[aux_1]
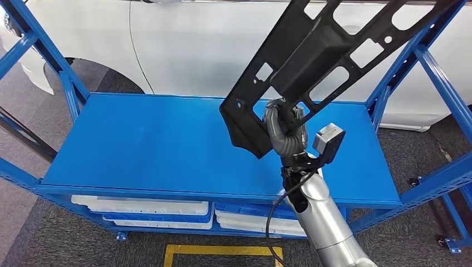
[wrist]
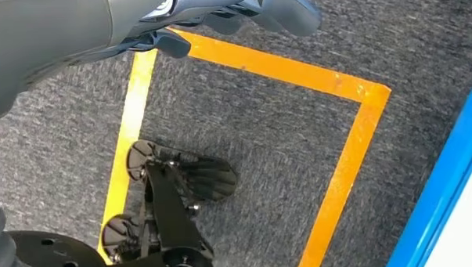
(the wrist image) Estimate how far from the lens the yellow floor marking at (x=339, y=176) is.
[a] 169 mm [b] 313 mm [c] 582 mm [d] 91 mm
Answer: b
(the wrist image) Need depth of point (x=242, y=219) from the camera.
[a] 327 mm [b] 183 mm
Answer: a
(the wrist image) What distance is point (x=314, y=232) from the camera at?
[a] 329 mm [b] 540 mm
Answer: a
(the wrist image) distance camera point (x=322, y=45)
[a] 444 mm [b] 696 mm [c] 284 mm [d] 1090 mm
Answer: c
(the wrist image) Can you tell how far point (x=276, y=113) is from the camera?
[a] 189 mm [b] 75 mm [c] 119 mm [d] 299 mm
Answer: d
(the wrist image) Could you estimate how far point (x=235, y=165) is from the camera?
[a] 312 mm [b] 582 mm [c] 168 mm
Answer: a
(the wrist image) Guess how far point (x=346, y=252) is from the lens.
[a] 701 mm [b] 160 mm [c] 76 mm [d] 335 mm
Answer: d
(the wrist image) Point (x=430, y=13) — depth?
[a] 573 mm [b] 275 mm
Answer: b
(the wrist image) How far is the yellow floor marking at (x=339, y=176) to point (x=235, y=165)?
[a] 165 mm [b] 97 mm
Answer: b
